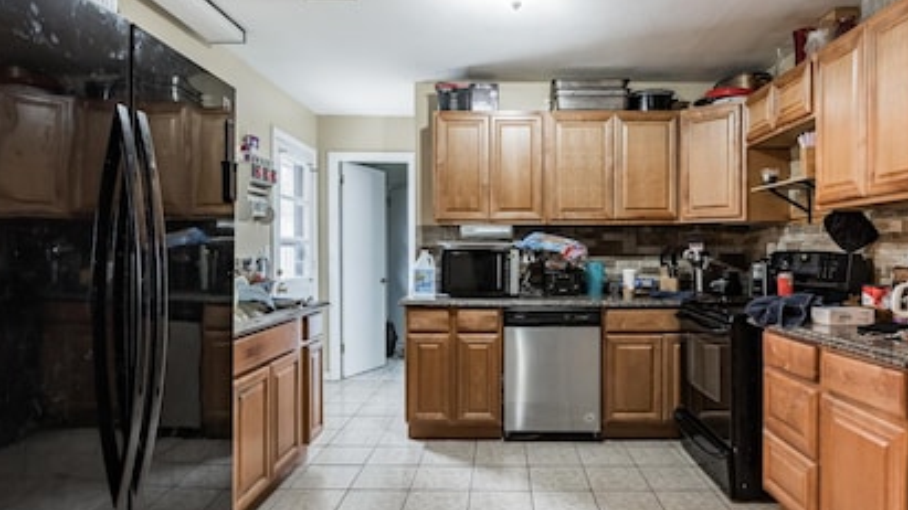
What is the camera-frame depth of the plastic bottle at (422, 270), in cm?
427.0
